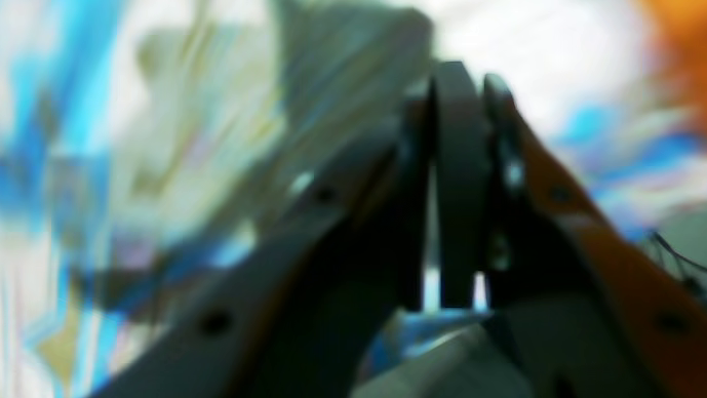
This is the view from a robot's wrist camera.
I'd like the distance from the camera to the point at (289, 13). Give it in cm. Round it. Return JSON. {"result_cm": 14}
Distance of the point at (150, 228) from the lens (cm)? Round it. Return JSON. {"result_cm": 17}
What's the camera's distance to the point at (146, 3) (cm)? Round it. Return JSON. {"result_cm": 14}
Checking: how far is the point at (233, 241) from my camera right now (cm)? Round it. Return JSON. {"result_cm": 17}
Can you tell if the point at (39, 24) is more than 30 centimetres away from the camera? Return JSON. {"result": false}
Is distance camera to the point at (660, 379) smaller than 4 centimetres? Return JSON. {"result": false}
